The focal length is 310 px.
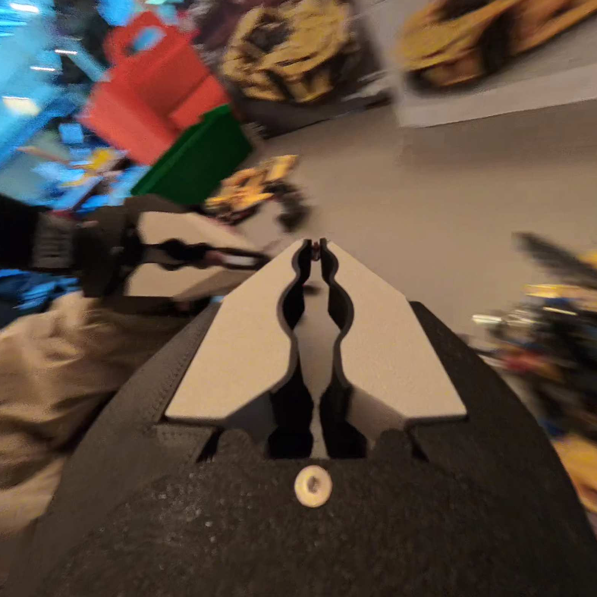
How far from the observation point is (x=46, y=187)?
16.087ft

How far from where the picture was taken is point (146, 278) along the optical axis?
8.95 inches

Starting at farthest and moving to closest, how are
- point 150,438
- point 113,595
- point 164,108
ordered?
point 164,108 → point 150,438 → point 113,595

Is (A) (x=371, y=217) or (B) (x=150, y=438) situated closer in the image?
(B) (x=150, y=438)

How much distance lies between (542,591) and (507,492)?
14mm

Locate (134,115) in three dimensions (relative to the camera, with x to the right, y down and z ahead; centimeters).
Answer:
(-39.7, -45.2, 74.2)

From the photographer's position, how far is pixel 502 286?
0.190 m

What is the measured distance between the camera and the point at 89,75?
495.0 centimetres

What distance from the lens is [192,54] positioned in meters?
0.746

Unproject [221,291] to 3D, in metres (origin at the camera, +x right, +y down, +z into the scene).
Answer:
(-0.052, -0.006, 0.216)

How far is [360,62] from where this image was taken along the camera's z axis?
0.399 metres

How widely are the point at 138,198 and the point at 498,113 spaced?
1.097 ft

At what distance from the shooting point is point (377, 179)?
336 millimetres

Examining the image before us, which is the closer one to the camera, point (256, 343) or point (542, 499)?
point (542, 499)

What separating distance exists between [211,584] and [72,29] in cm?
707.3

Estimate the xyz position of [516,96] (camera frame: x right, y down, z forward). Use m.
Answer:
(0.198, -0.184, 0.250)

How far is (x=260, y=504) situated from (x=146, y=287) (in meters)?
0.208

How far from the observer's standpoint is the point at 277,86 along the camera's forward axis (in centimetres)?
51.8

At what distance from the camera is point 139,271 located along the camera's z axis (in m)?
0.231

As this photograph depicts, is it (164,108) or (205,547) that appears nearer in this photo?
(205,547)

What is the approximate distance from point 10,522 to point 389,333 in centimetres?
38.2

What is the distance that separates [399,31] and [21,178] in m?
6.459

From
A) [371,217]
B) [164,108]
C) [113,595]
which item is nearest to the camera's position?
[113,595]
